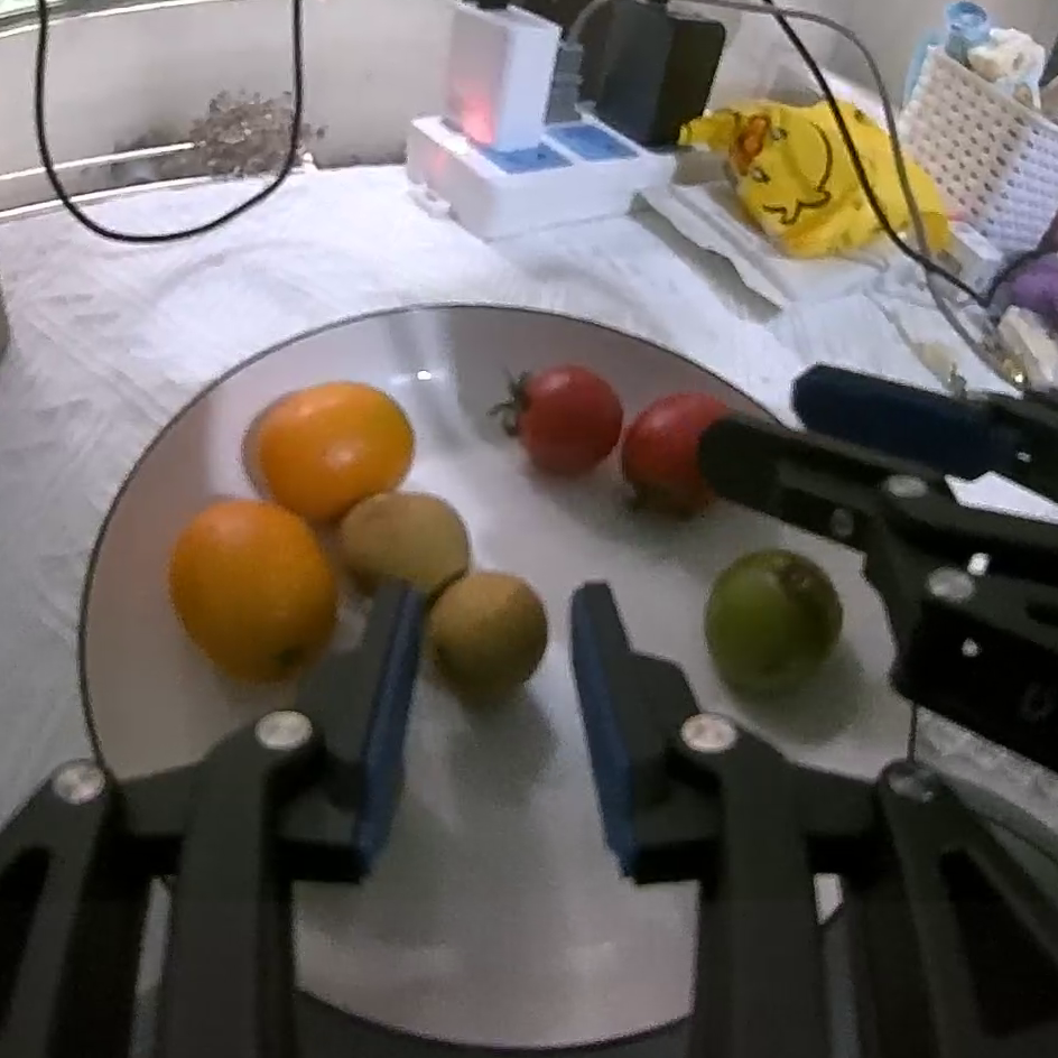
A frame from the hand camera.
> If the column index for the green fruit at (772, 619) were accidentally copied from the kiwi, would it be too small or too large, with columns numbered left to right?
Too small.
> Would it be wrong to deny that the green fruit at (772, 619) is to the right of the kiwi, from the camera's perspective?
Yes.
